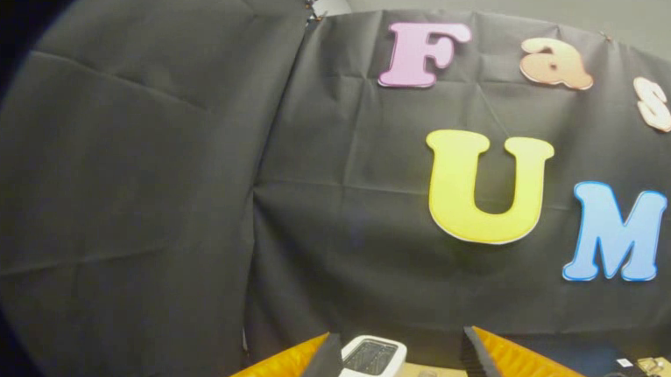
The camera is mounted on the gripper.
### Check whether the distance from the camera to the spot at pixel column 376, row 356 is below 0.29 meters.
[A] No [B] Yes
[A] No

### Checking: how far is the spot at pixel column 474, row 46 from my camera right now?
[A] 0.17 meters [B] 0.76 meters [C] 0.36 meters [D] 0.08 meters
[B] 0.76 meters

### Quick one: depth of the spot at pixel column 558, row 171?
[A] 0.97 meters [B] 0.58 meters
[B] 0.58 meters

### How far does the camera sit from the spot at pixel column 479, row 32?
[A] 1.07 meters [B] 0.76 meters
[B] 0.76 meters

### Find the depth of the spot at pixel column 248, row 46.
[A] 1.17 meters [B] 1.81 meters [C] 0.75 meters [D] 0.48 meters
[C] 0.75 meters

